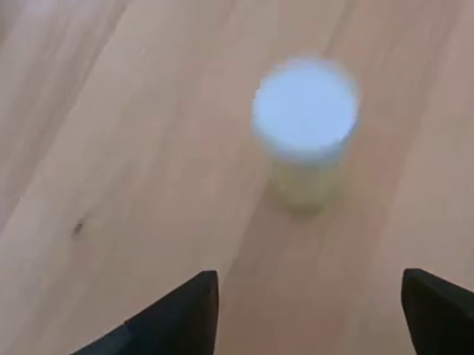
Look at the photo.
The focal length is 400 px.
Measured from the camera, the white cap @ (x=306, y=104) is 3 inches away.
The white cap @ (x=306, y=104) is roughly 1 inch across.
